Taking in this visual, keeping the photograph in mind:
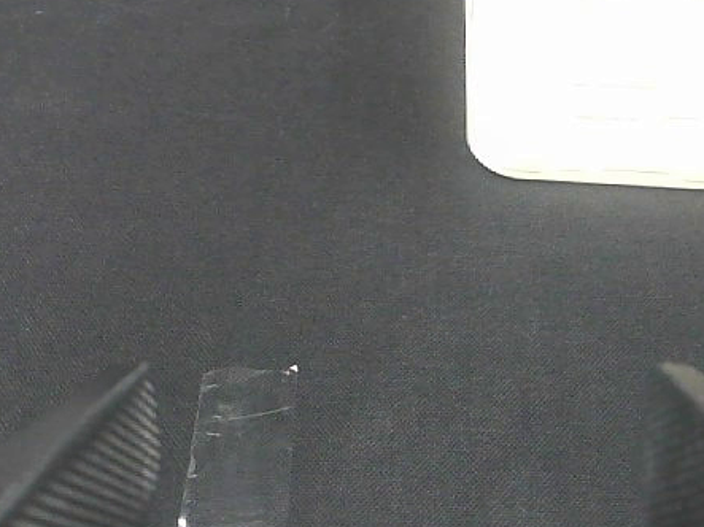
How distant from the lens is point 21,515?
0.276 feet

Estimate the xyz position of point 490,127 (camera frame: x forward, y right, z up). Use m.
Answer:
(0.443, 0.078, 0.077)

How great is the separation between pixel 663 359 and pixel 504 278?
0.089m

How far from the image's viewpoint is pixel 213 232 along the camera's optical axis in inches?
17.44

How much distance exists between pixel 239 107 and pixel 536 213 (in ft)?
0.645

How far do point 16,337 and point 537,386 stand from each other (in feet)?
0.838

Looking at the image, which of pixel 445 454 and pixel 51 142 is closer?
pixel 445 454

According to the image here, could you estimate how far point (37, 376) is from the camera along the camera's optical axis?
1.288ft

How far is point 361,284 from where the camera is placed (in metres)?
0.423

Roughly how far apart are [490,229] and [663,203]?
0.348 feet

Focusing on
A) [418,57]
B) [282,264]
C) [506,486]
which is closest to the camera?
[506,486]

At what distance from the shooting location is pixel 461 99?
50.6cm

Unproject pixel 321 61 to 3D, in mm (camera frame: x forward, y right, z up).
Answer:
(527, -20, 136)

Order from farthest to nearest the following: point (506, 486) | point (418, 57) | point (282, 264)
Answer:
point (418, 57) → point (282, 264) → point (506, 486)

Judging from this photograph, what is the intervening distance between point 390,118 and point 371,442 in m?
0.214

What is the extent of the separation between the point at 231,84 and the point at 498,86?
184 mm

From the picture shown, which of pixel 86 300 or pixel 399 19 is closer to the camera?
pixel 86 300

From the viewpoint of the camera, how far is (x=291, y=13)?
556 mm

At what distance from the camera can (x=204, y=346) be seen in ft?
1.317

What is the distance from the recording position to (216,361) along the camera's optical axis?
15.62 inches

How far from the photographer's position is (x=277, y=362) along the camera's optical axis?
0.396 m

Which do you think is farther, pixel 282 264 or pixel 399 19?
pixel 399 19

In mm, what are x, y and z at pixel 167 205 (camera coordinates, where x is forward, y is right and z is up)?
(454, -103, 33)
